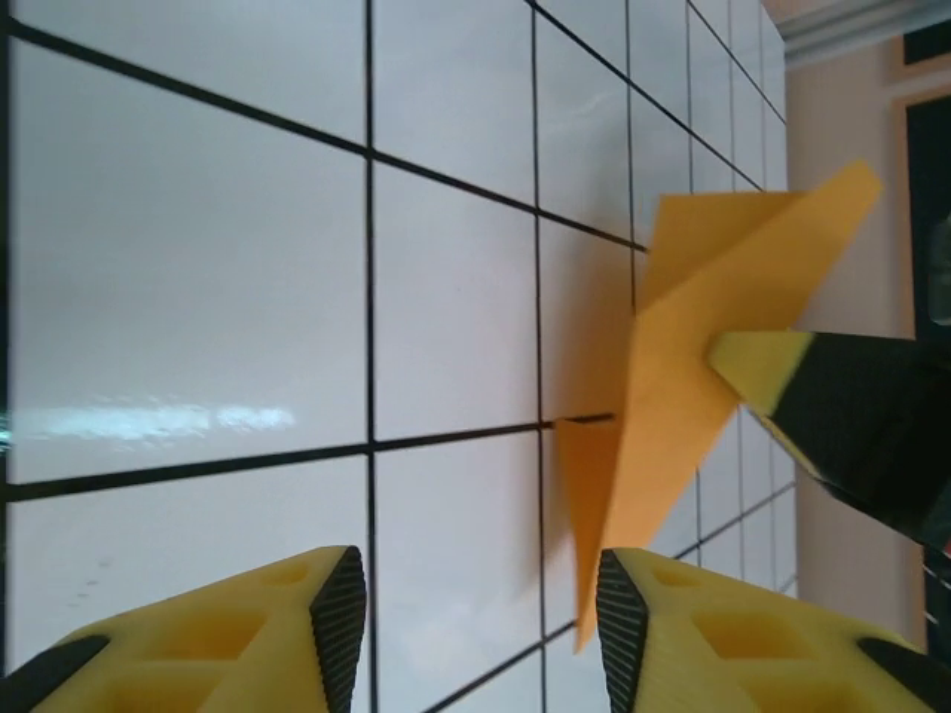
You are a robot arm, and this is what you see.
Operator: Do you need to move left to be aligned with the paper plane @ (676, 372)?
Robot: no
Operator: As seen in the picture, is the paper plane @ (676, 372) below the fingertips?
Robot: no
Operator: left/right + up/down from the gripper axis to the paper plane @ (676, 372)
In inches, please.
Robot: right 3.3 in, then down 1.7 in
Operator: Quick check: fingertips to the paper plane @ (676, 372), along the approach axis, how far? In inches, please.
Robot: 6.0 in
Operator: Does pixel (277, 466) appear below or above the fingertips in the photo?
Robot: above
